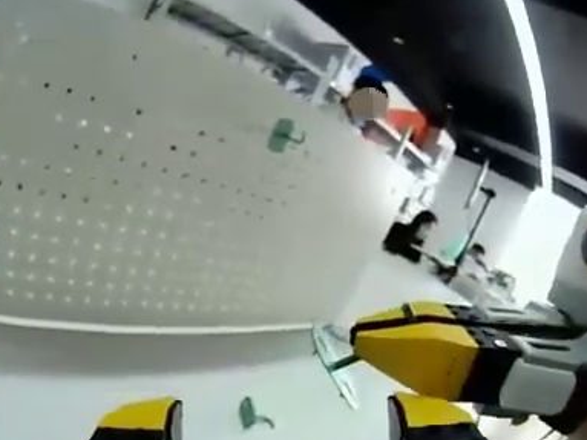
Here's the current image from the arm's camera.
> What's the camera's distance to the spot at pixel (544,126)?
2.62 m, roughly.
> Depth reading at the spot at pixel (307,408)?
It's about 0.41 m away.
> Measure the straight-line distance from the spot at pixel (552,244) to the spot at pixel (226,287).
Somewhere around 5.75 m.
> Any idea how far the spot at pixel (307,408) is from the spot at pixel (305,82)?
Around 3.14 m.
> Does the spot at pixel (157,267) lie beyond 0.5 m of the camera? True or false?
false
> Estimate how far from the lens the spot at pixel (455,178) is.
Depth: 4.97 m.
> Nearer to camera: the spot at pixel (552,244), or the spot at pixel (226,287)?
The spot at pixel (226,287), I think.
